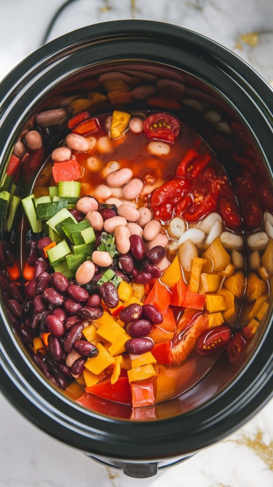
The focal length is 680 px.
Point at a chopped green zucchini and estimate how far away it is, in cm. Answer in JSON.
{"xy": [32, 214], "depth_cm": 52.2}
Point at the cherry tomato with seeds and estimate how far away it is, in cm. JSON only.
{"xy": [213, 340], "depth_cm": 50.3}
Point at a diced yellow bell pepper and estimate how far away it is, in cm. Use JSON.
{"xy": [216, 257], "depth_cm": 52.1}
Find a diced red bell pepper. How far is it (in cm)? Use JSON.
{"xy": [112, 390], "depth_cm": 49.2}
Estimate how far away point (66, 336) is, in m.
0.490
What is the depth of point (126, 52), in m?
0.469
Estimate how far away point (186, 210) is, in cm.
53.7
